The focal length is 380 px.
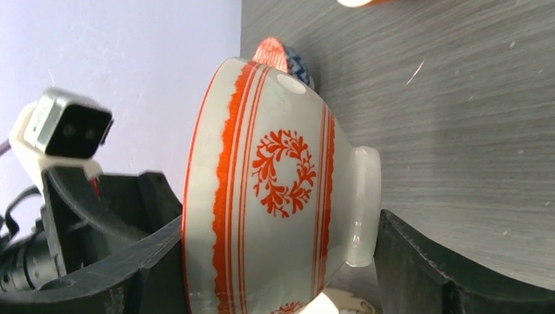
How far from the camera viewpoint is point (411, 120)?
12.25 inches

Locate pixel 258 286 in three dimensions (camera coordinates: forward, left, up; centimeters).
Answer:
(10.9, 0.5, -3.8)

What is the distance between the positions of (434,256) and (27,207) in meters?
0.690

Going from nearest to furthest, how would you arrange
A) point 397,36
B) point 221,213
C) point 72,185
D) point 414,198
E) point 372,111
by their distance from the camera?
point 221,213, point 72,185, point 414,198, point 397,36, point 372,111

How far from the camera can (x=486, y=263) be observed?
0.241m

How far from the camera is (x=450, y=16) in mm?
281

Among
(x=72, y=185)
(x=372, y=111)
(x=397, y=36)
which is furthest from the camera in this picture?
(x=372, y=111)

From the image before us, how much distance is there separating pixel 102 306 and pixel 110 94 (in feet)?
2.236

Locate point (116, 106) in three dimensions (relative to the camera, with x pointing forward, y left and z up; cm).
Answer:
(68.5, 28.4, 8.9)

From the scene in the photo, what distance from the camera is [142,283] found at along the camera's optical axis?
82 millimetres

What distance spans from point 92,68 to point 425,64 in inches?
22.69

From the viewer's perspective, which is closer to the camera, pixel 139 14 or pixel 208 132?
pixel 208 132

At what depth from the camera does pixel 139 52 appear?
70.2 cm

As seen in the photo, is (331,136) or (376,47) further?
(376,47)

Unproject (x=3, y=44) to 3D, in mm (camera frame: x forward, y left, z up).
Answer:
(614, 426, 174)

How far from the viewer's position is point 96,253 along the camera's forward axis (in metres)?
0.218

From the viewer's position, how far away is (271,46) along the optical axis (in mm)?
449

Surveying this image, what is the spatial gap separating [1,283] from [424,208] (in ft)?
1.003

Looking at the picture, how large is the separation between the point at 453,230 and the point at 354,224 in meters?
0.178

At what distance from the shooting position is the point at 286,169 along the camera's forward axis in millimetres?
109

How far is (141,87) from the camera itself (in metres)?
0.704

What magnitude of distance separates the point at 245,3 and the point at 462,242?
56.8 cm

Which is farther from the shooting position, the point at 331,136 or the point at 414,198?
the point at 414,198
